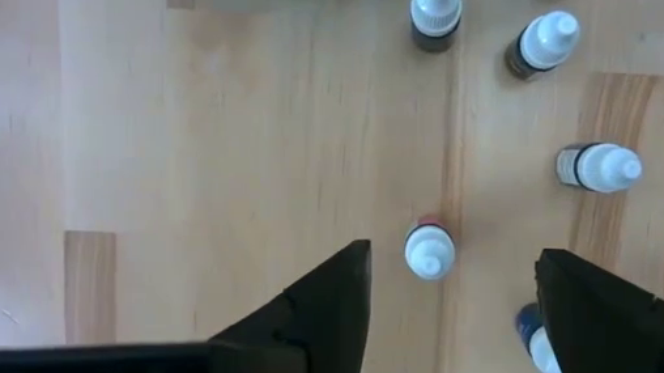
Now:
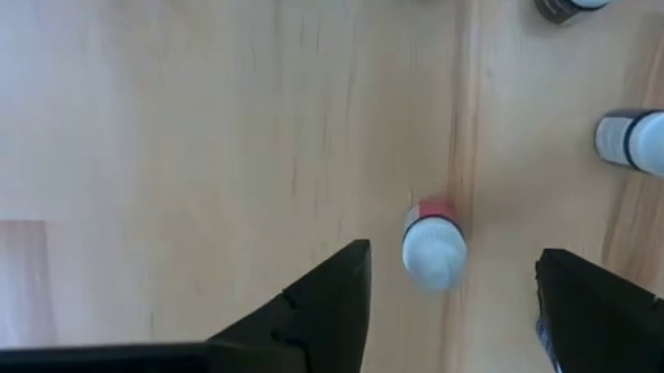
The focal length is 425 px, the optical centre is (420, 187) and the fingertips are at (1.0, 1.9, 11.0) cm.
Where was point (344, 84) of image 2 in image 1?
[360, 125]
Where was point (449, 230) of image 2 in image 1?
[442, 233]
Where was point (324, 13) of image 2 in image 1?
[346, 72]
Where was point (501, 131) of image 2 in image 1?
[482, 160]
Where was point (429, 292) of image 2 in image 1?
[427, 292]
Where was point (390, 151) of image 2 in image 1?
[394, 176]
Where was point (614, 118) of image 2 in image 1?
[569, 150]
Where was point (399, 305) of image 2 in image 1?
[401, 305]
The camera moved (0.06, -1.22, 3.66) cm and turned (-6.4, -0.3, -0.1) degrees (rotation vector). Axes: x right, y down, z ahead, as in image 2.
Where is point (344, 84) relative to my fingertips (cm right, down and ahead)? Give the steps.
Match in image 1: (360, 125)
Lens distortion: small
Corrected for the turn = (360, 125) rotated by (6.4, 0.3, 0.1) degrees = (361, 75)
Parallax in x = 361 − 344 = 17 px
Pixels from centre = 361 − 420 = -59 px
Depth = (focal length × move right − pixels from centre × move ahead) ÷ parallax = (425 × 0.06 − (-59) × 3.66) ÷ 17 = (25.5 − (-215.94)) ÷ 17 = 241.44 ÷ 17 = 14.2 cm
Right of the camera = (x − centre x) × depth ÷ focal length = (344 − 420) × 14.2 ÷ 425 = -2.5 cm
Down from the camera = (y − centre y) × depth ÷ focal length = (84 − 187) × 14.2 ÷ 425 = -3.4 cm
From the fingertips = (right, down, depth) − fingertips = (-2.5, -3.4, 14.2) − (1.0, 1.9, 11.0) = (-3.5, -5.3, 3.2) cm
Would closing now pinch that exact spot? no
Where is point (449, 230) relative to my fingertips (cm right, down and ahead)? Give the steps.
Match in image 1: (442, 233)
Lens distortion: small
Corrected for the turn = (442, 233) rotated by (6.4, 0.3, 0.1) degrees = (444, 185)
Parallax in y = 185 − 230 = -45 px
Pixels from centre = 185 − 187 = -2 px
Depth = (focal length × move down − pixels from centre × move ahead) ÷ parallax = (425 × (-1.22) − (-2) × 3.66) ÷ (-45) = (-518.5 − (-7.32)) ÷ (-45) = -511.18 ÷ (-45) = 11.4 cm
Right of the camera = (x − centre x) × depth ÷ focal length = (449 − 420) × 11.4 ÷ 425 = 0.8 cm
Down from the camera = (y − centre y) × depth ÷ focal length = (230 − 187) × 11.4 ÷ 425 = 1.2 cm
From the fingertips = (right, down, depth) − fingertips = (0.8, 1.2, 11.4) − (1.0, 1.9, 11.0) = (-0.2, -0.7, 0.4) cm
Would closing now pinch that exact spot? maybe
